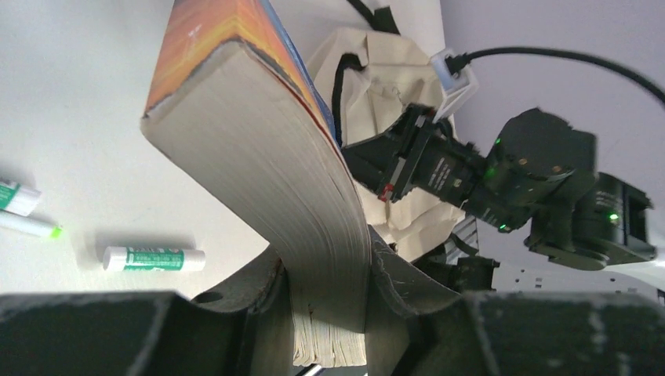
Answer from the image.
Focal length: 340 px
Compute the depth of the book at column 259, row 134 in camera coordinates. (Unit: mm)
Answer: approximately 69 millimetres
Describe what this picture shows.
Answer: A gripper holds a thick paperback book above a pale surface with small green-and-white tubes on it, while a black robot arm reaches in beside a cream cloth bag.
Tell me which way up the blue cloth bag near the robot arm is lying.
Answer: The cloth bag is cream or beige rather than blue, and I can't tell which way up it is.
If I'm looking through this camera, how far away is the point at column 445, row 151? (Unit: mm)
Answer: approximately 316 millimetres
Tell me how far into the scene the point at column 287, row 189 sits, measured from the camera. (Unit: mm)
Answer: approximately 77 millimetres
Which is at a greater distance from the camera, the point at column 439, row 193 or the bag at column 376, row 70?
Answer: the bag at column 376, row 70
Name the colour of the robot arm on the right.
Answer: Black
